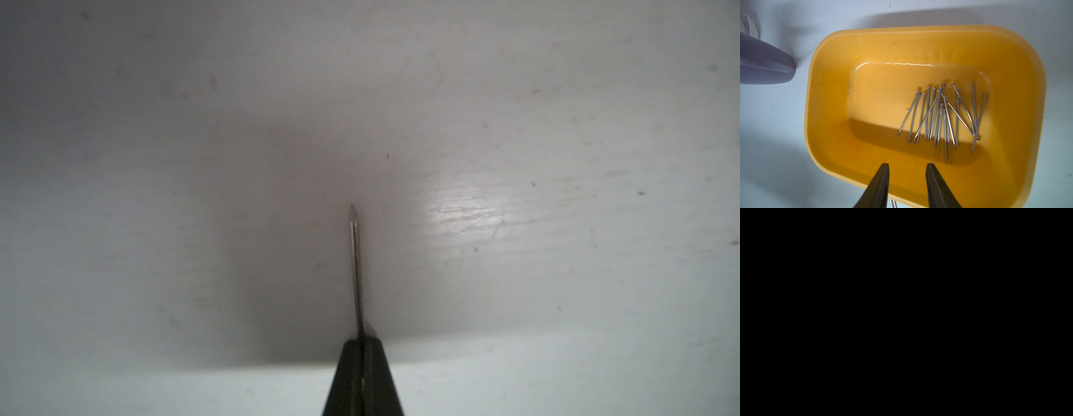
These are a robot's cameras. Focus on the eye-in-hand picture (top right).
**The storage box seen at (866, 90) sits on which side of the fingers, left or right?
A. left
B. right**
A.

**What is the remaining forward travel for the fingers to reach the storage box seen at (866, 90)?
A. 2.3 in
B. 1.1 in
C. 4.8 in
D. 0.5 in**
C.

